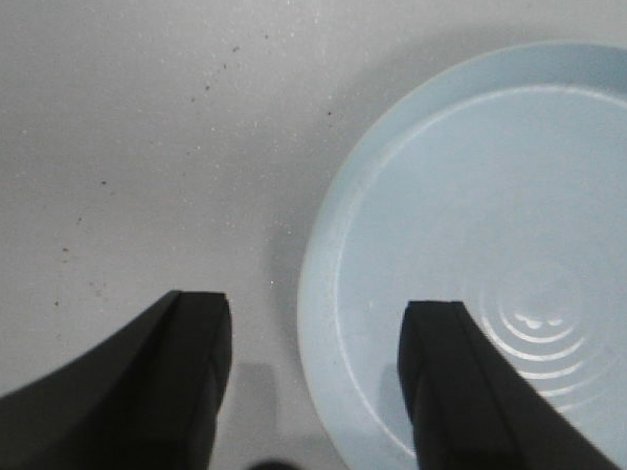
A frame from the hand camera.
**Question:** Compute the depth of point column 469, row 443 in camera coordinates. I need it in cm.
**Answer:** roughly 7.3 centimetres

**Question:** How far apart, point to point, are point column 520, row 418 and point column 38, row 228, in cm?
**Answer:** roughly 18.3 centimetres

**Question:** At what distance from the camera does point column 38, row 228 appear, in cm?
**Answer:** roughly 19.8 centimetres

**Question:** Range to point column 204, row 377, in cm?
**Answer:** roughly 8.8 centimetres

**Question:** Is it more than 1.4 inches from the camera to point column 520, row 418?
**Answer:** yes

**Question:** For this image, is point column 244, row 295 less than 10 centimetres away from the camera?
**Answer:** no

